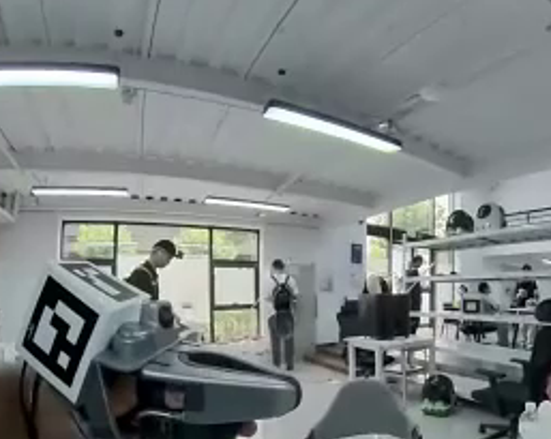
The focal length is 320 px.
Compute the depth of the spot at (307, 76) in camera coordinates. 2.68 m
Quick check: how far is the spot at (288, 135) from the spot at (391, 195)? 2.01 m
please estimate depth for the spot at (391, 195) 4.87 m
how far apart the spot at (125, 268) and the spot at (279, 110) 4.36 m
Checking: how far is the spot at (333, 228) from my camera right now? 5.92 m
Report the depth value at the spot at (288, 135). 3.70 m
